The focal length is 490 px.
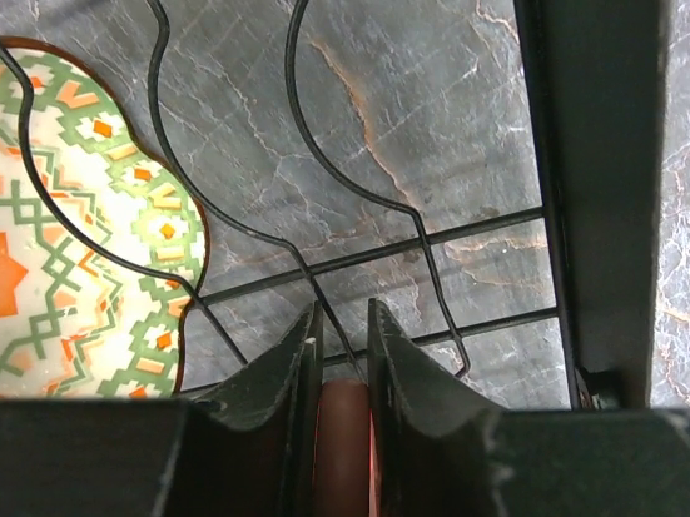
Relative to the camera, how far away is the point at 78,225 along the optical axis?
145 millimetres

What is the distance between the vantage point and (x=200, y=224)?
0.150 metres

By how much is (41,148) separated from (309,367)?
0.098 m

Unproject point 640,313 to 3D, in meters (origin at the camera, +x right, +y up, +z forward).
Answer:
(0.048, -0.009, 0.079)

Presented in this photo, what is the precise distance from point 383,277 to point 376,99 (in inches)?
2.51

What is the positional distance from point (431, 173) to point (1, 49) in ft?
0.353

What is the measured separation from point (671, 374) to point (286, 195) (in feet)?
0.575

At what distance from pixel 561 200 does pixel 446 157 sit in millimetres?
39

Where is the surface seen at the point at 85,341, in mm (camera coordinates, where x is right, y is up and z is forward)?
(-75, -24, 142)

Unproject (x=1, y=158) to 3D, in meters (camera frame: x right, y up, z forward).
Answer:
(-0.090, 0.026, 0.128)

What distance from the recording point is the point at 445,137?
137 millimetres

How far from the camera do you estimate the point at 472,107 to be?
131 mm

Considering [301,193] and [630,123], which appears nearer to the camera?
[630,123]

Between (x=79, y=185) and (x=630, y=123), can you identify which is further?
(x=79, y=185)

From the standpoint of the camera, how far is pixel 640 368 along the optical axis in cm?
8.6

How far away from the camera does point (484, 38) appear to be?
0.120m

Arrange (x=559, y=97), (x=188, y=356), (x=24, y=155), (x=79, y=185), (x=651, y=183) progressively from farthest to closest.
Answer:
1. (x=188, y=356)
2. (x=79, y=185)
3. (x=24, y=155)
4. (x=559, y=97)
5. (x=651, y=183)

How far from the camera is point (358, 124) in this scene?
13.6cm

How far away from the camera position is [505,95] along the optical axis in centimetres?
12.9

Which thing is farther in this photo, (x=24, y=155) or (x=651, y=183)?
(x=24, y=155)

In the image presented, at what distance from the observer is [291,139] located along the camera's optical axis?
0.139 meters

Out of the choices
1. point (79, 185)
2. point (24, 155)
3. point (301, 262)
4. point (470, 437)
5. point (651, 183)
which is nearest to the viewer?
point (470, 437)

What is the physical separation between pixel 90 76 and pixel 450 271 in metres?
0.120
